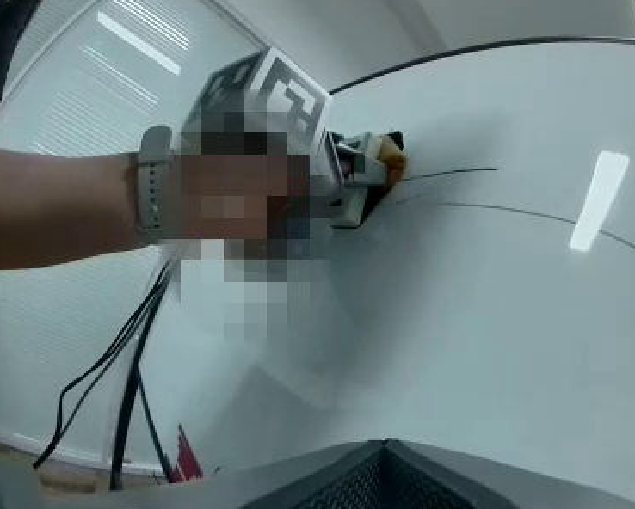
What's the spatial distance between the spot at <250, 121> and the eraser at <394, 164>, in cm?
About 17.7 cm.
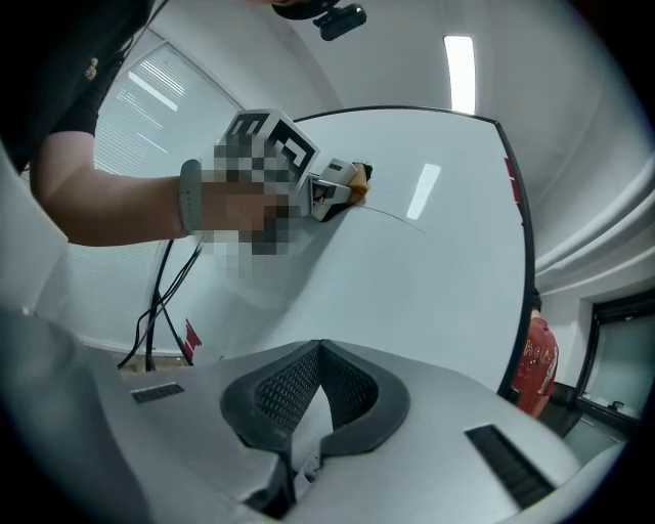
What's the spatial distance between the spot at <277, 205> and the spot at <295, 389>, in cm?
About 17.1 cm.
